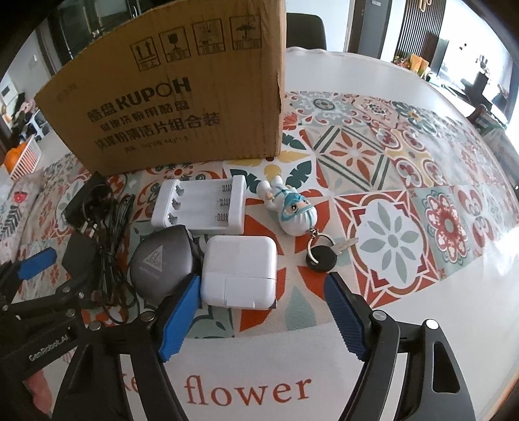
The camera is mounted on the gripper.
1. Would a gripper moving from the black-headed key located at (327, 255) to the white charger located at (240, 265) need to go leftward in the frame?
Yes.
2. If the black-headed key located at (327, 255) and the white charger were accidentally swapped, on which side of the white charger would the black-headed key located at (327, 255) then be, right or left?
Left.
